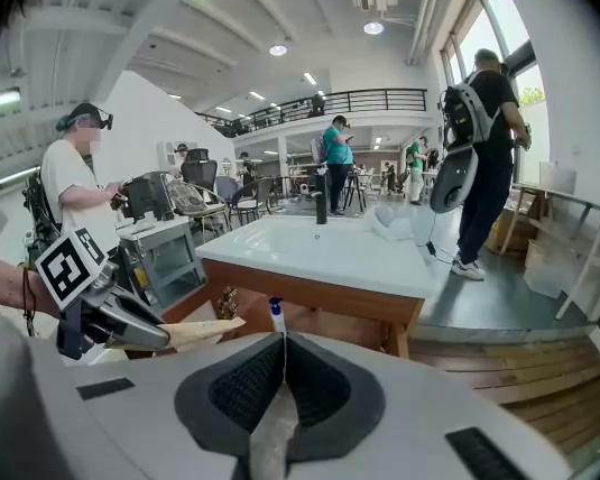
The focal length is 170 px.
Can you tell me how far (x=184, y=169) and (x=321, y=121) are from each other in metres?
5.003

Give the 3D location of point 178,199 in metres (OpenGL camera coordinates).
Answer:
(-0.971, 0.345, -1.165)

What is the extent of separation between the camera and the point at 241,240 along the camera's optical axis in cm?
54.4

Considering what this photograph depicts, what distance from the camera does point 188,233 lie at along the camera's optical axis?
1.065 m

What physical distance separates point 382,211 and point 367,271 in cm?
25.8

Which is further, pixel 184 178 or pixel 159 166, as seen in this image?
pixel 159 166

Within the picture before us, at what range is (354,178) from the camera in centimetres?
278.7

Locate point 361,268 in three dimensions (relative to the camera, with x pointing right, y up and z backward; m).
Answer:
(0.125, -0.057, -0.331)

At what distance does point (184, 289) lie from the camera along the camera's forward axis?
1.214 metres

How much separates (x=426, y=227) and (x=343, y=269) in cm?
248.2

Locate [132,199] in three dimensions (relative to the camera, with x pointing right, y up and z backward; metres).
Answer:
(-2.505, 0.666, -1.859)

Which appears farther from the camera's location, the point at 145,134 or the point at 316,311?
the point at 145,134

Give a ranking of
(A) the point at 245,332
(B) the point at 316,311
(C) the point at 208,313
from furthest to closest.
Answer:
1. (B) the point at 316,311
2. (A) the point at 245,332
3. (C) the point at 208,313

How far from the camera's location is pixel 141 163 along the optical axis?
2381 millimetres

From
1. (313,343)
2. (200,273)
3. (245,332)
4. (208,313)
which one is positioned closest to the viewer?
(313,343)

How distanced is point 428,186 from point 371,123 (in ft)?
9.150

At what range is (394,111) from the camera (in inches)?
167.46

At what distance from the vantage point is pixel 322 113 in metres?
5.107

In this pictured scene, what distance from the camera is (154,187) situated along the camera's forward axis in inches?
77.17

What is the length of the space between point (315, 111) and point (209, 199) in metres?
5.256

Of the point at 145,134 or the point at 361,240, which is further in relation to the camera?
the point at 145,134

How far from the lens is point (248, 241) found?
54.2cm

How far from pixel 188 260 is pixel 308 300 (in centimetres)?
115.5
